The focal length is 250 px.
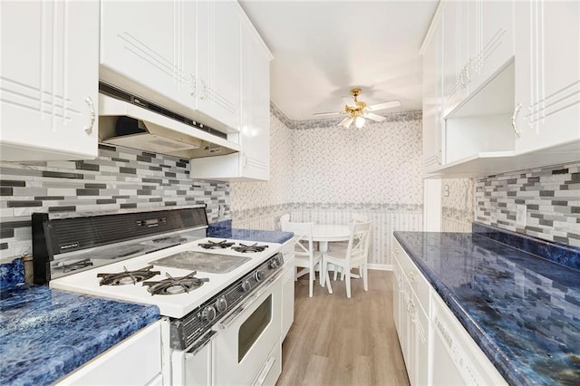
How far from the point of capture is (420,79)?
267 cm

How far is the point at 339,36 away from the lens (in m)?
1.95

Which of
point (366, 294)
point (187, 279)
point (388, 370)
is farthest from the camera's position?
point (366, 294)

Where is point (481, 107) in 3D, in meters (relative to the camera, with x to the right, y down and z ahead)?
(1.04, -0.46, 1.36)

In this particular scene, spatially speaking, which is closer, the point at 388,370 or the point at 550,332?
the point at 550,332

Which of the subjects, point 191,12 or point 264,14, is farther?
point 264,14

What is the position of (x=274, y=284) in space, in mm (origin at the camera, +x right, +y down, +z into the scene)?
(-94, 539, 1486)

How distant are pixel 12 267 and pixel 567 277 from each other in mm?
2067

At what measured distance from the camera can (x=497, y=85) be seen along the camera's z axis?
1.09 meters

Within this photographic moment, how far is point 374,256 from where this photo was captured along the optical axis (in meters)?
3.93

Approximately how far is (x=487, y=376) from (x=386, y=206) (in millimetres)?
3460

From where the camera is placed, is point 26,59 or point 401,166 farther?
point 401,166

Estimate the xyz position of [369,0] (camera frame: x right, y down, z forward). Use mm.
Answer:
(500, -1214, 1584)

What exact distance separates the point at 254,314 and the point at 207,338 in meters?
0.43

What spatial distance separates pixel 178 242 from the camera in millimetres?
1563

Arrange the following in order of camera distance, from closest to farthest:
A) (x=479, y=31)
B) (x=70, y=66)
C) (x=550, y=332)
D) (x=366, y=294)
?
(x=550, y=332) < (x=70, y=66) < (x=479, y=31) < (x=366, y=294)

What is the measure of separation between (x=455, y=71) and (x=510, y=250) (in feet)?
3.43

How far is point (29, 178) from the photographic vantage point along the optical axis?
929mm

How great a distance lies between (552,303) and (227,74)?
1786 mm

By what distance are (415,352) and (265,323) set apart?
79 centimetres

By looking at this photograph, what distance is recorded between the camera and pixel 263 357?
52.5 inches

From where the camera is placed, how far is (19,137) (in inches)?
24.5

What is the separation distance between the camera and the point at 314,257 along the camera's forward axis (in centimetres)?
294
